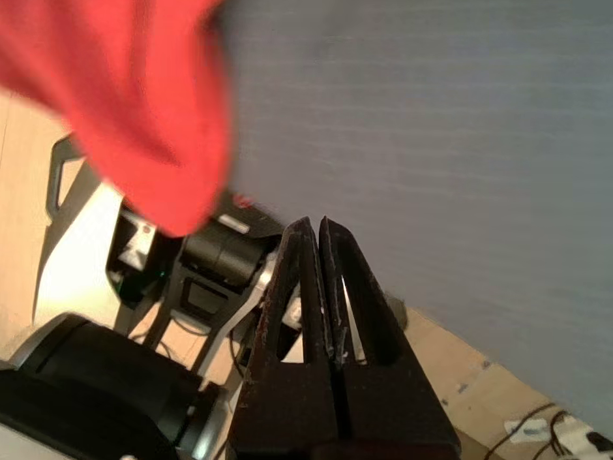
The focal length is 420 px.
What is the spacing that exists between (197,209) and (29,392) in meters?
0.198

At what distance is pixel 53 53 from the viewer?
145mm

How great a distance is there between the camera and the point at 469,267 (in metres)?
0.159

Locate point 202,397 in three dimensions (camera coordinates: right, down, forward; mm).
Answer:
(-91, 146, 361)

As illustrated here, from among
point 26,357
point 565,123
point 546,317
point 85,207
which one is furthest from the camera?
point 85,207

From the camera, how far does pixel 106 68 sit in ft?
0.497

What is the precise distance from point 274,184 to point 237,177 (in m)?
0.017

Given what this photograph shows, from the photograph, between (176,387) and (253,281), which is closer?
(176,387)

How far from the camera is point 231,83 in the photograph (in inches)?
5.59

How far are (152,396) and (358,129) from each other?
299 millimetres

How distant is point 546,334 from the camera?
17.5 cm

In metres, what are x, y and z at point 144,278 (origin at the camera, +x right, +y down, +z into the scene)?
(-0.286, 0.085, 0.723)

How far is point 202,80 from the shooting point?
5.57 inches

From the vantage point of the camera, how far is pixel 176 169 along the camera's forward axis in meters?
0.177

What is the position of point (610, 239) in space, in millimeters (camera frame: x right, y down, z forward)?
(101, 3, 144)

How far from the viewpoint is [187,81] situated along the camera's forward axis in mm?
142

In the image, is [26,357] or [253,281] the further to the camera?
[253,281]

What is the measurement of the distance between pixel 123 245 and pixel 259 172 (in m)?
0.604

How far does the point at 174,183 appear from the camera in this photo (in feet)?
0.605

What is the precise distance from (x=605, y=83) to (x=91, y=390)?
356 millimetres

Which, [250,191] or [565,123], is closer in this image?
[565,123]

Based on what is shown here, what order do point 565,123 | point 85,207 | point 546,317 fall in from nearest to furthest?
1. point 565,123
2. point 546,317
3. point 85,207

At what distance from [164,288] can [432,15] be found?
69.1 centimetres
